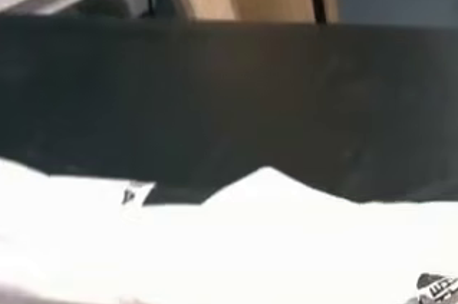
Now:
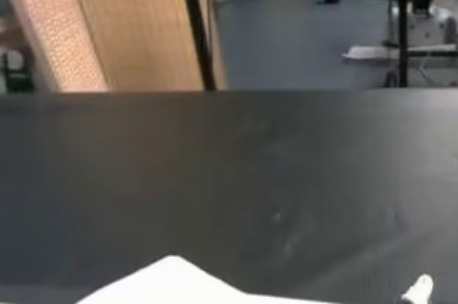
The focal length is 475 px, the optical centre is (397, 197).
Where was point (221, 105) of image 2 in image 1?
[318, 39]
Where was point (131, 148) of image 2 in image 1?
[244, 79]
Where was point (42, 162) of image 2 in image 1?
[179, 88]
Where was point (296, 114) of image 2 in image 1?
[380, 53]
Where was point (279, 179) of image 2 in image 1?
[356, 119]
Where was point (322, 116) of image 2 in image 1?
[402, 57]
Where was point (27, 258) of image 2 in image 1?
[173, 170]
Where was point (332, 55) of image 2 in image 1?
out of view
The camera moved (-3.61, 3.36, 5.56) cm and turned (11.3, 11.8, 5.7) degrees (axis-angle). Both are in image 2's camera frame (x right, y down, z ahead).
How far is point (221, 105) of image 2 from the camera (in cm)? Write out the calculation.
In image 1: (318, 39)
Lens distortion: small
With the camera's turn undone = (318, 39) rotated by (-11.3, -11.8, -5.7) degrees = (207, 145)
Parallax in y = 145 - 105 = 40 px
Pixels from centre = 145 - 197 = -52 px
Depth = (focal length · move down - pixels from centre · move ahead) / parallax = (475 · 3.36 - (-52) · 5.56) / 40 = (1596 - (-289.12)) / 40 = 1885.12 / 40 = 47.1 cm
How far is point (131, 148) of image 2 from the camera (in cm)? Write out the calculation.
In image 1: (244, 79)
Lens distortion: small
With the camera's turn undone = (244, 79) rotated by (-11.3, -11.8, -5.7) degrees = (125, 190)
Parallax in y = 190 - 148 = 42 px
Pixels from centre = 190 - 197 = -7 px
Depth = (focal length · move down - pixels from centre · move ahead) / parallax = (475 · 3.36 - (-7) · 5.56) / 42 = (1596 - (-38.92)) / 42 = 1634.92 / 42 = 38.9 cm
